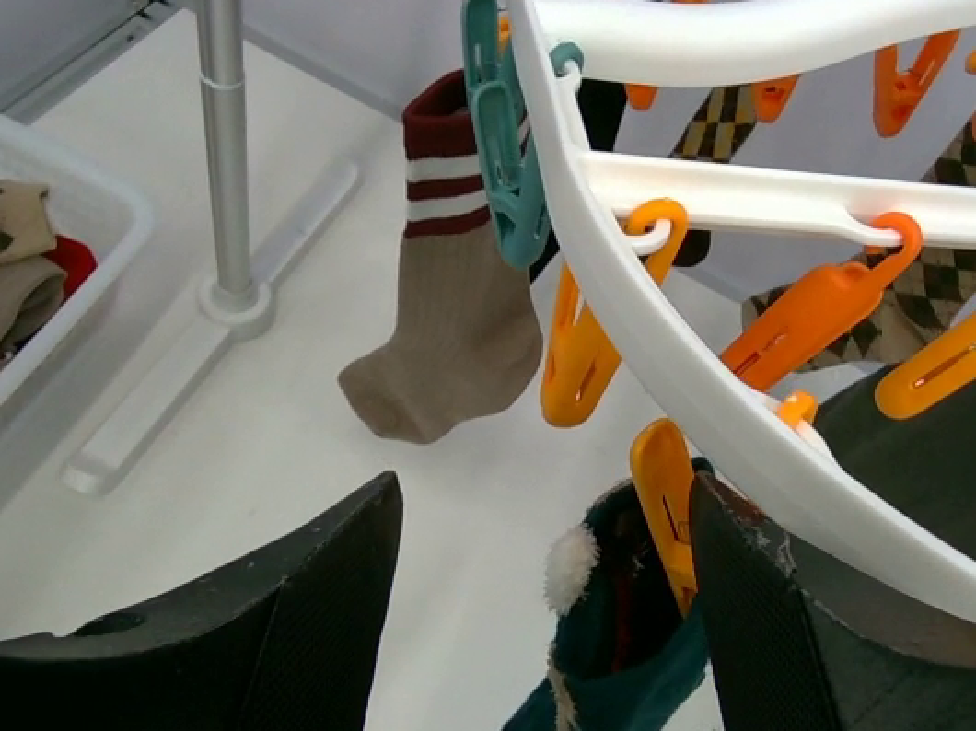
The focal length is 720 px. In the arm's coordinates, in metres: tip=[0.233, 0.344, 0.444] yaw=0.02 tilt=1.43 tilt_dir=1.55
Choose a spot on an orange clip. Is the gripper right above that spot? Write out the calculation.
Orange clip: pixel (836, 295)
Going straight down, the gripper lands at: (367, 721)
Gap right in the image: about 0.051 m
Gap up in the image: about 0.032 m
Image right, in the arm's axes = (cos(yaw), sin(yaw)) = (cos(0.02), sin(0.02)) = (1.000, 0.020)
Image up, in the arm's axes = (-sin(yaw), cos(yaw)) = (-0.020, 1.000)
Move = gap right * image right + gap up * image up = 0.051 * (1.000, 0.020) + 0.032 * (-0.020, 1.000) = (0.050, 0.033) m
New position = tip + move = (0.233, 0.344) + (0.050, 0.033) = (0.283, 0.377) m
Distance to move = sqrt(0.050^2 + 0.033^2) = 0.060 m
Lined up (within 0.02 m)? 0.060 >= 0.02, so no
